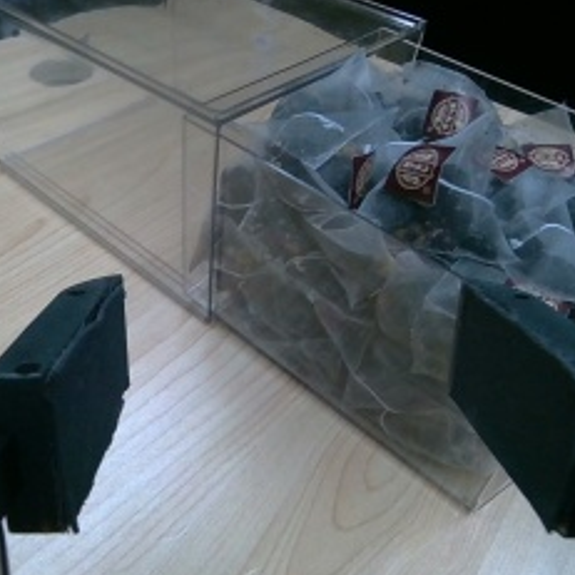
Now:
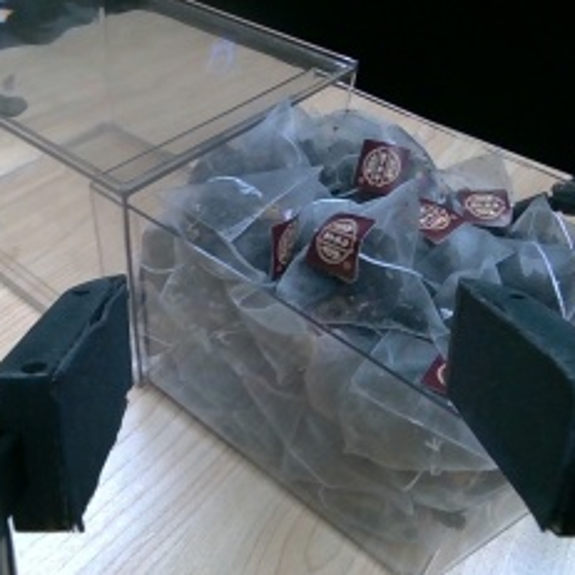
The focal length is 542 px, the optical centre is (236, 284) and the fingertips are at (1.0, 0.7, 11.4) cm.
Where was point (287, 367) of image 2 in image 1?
[360, 292]
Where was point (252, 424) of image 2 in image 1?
[319, 353]
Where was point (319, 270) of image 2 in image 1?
[398, 197]
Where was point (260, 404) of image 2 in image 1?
[329, 331]
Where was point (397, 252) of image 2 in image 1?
[470, 186]
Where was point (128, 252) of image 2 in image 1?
[214, 183]
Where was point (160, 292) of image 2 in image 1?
[238, 224]
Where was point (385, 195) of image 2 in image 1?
[458, 133]
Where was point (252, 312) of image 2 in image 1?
[334, 233]
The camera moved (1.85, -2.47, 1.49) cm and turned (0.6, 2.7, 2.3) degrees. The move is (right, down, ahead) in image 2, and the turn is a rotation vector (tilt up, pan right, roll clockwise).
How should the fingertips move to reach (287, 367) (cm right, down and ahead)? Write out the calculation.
Match in image 1: (360, 292)
Lens distortion: small
Without the rotation = (360, 292) rotated by (-0.6, -2.7, -2.3) degrees = (334, 293)
Shift in y = 293 − 367 = -74 px
Pixels from centre = 293 − 284 = 9 px
Depth = (focal length × move down − pixels from centre × move ahead) / shift = (542 × (-2.47) − 9 × 1.49) / (-74) = (-1338.74 − 13.41) / (-74) = -1352.15 / (-74) = 18.3 cm
Right of the camera = (x − centre x) × depth / focal length = (287 − 236) × 18.3 / 542 = 1.7 cm
Down from the camera = (y − centre y) × depth / focal length = (367 − 284) × 18.3 / 542 = 2.8 cm
Offset = (right, down, depth) − fingertips = (1.7, 2.8, 18.3) − (1.0, 0.7, 11.4) = (0.7, 2.1, 6.9) cm
If I closed now, would that point be between the fingertips? no
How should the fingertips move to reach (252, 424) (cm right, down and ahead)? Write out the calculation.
Match in image 1: (319, 353)
Lens distortion: small
Without the rotation = (319, 353) rotated by (-0.6, -2.7, -2.3) degrees = (296, 355)
Shift in y = 355 − 424 = -69 px
Pixels from centre = 355 − 284 = 71 px
Depth = (focal length × move down − pixels from centre × move ahead) / shift = (542 × (-2.47) − 71 × 1.49) / (-69) = (-1338.74 − 105.79) / (-69) = -1444.53 / (-69) = 20.9 cm
Right of the camera = (x − centre x) × depth / focal length = (252 − 236) × 20.9 / 542 = 0.6 cm
Down from the camera = (y − centre y) × depth / focal length = (424 − 284) × 20.9 / 542 = 5.4 cm
Offset = (right, down, depth) − fingertips = (0.6, 5.4, 20.9) − (1.0, 0.7, 11.4) = (-0.4, 4.7, 9.5) cm
If I closed now, would that point be between the fingertips? no
